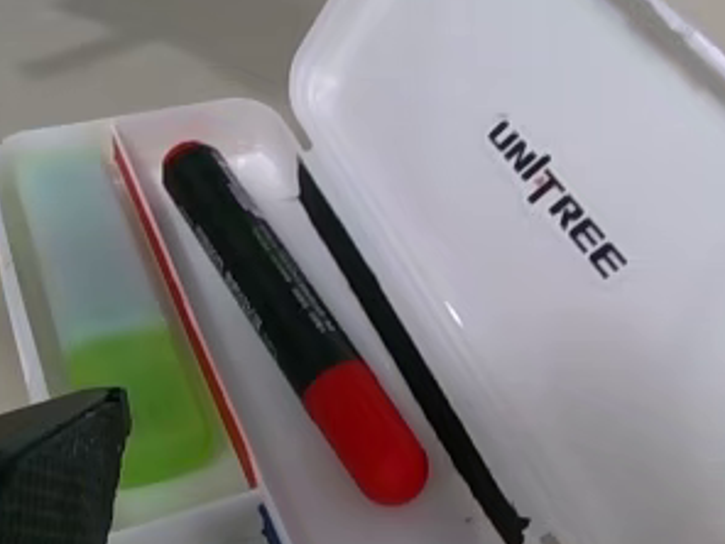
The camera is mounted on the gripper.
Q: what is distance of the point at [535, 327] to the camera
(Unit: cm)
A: 22.8
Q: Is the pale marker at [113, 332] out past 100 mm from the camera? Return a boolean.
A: True
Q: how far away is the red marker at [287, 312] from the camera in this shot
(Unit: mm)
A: 242
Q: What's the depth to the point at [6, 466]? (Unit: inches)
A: 2.8
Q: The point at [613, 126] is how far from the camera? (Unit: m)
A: 0.218
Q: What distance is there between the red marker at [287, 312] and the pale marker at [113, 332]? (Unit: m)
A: 0.044
